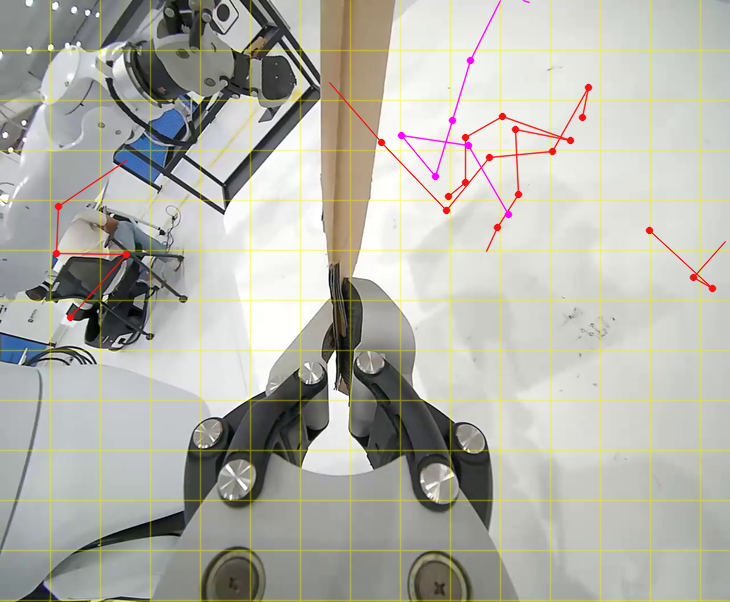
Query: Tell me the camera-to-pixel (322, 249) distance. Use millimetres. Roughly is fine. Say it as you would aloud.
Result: Three hundred sixty-one millimetres
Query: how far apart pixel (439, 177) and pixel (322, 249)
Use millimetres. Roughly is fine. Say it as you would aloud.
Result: One hundred sixty-seven millimetres
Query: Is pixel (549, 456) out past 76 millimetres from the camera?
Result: Yes
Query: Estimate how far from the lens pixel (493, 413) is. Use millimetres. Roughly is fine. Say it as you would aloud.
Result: One hundred eighty-six millimetres
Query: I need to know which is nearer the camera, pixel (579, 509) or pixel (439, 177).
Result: Pixel (579, 509)
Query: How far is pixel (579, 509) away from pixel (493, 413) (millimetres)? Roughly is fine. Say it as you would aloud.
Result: Sixty-seven millimetres
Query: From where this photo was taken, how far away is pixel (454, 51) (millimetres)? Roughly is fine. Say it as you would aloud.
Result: Three hundred forty-nine millimetres
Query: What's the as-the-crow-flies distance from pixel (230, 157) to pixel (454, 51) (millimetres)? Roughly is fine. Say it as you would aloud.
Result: Two thousand seven hundred sixty-four millimetres
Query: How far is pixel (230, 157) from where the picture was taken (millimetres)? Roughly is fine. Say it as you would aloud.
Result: Two thousand five hundred eighty-seven millimetres
